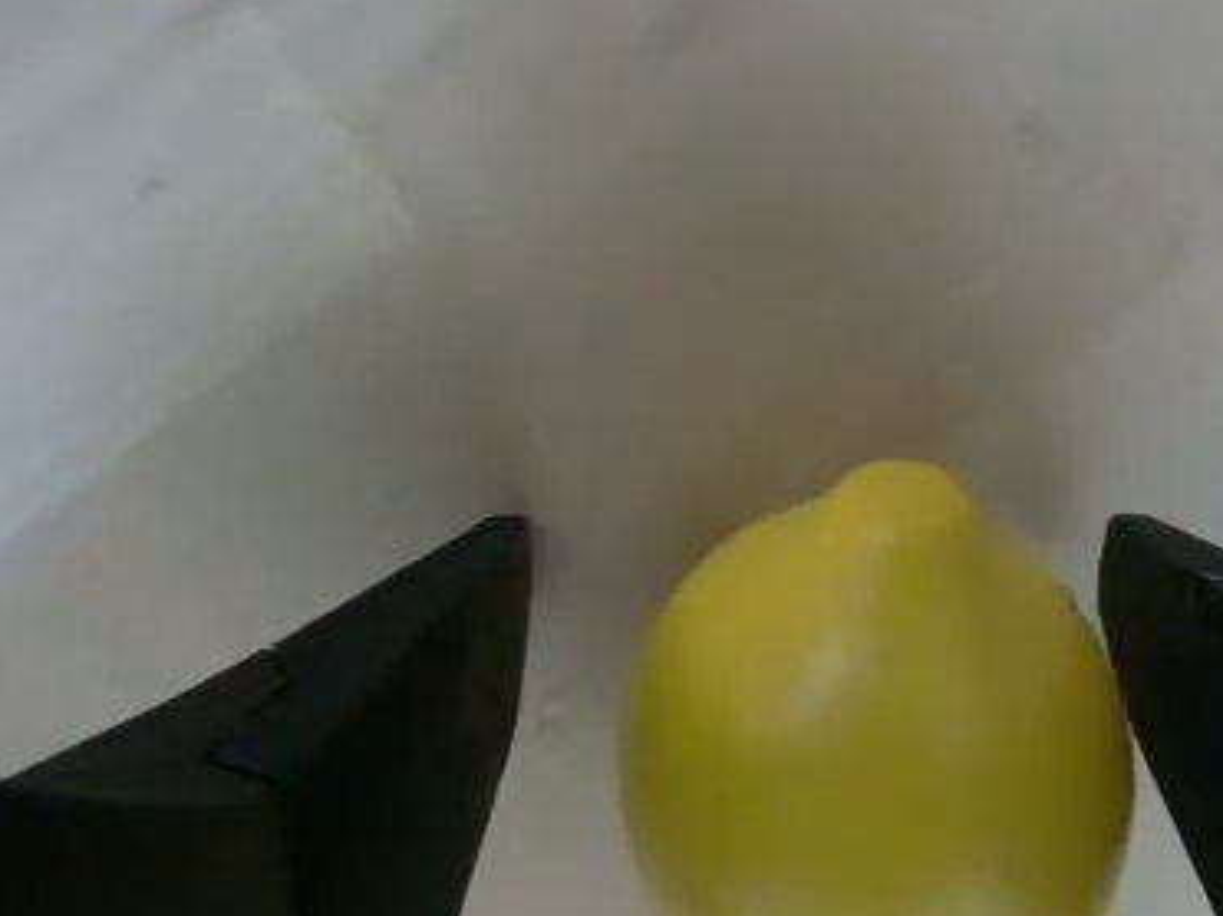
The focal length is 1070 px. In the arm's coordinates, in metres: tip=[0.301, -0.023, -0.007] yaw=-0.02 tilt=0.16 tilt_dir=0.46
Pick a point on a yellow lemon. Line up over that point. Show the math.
Yellow lemon: pixel (881, 713)
Going straight down, the gripper lands at: (790, 561)
Offset right in the image ≈ 0.003 m
Offset up in the image ≈ -0.004 m
Image right, in the arm's axes = (cos(yaw), sin(yaw)) = (cos(-0.02), sin(-0.02)) = (1.000, -0.020)
Image up, in the arm's axes = (-sin(yaw), cos(yaw)) = (0.020, 1.000)
Move = offset right × image right + offset up × image up = 0.003 × (1.000, -0.020) + (-0.004) × (0.020, 1.000) = (0.003, -0.004) m
New position = tip + move = (0.301, -0.023) + (0.003, -0.004) = (0.304, -0.027) m
Distance to move = √(0.003² + (-0.004)²) = 0.005 m
Lined up to begin with (within 0.02 m)? 0.005 < 0.02, so yes
